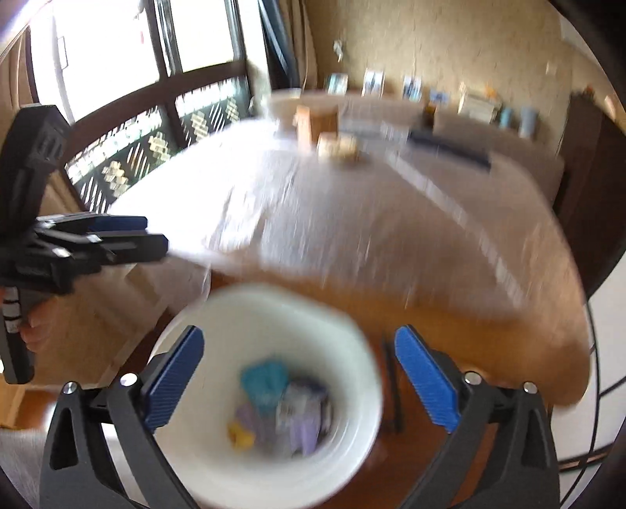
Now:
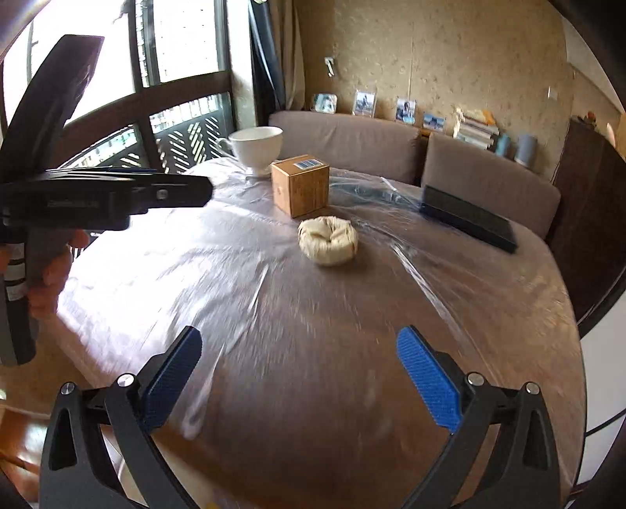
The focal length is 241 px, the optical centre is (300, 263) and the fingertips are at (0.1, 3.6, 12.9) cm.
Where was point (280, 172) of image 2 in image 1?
[303, 108]
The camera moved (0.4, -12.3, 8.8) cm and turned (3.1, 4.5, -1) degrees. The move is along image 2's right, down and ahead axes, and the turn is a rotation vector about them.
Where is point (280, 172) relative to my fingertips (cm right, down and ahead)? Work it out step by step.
Match in image 1: (303, 108)
Lens distortion: too large to triangulate
Depth by eye ≈ 26.2 cm
Right of the camera ≈ -2.3 cm
Down from the camera ≈ -10.4 cm
Offset = (right, down, depth) − fingertips = (-2.3, -10.4, 26.2) − (0.1, 3.6, 12.9) = (-2.4, -14.0, 13.3) cm
Between the fingers? no
